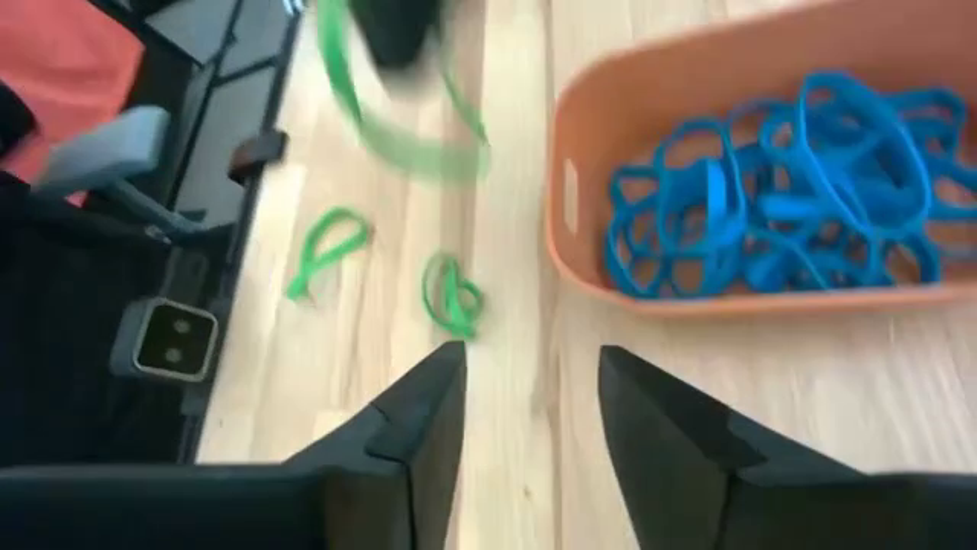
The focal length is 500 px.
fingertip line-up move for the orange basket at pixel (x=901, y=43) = right by 13.2 cm and up by 7.2 cm
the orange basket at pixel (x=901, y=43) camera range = 17.0 cm
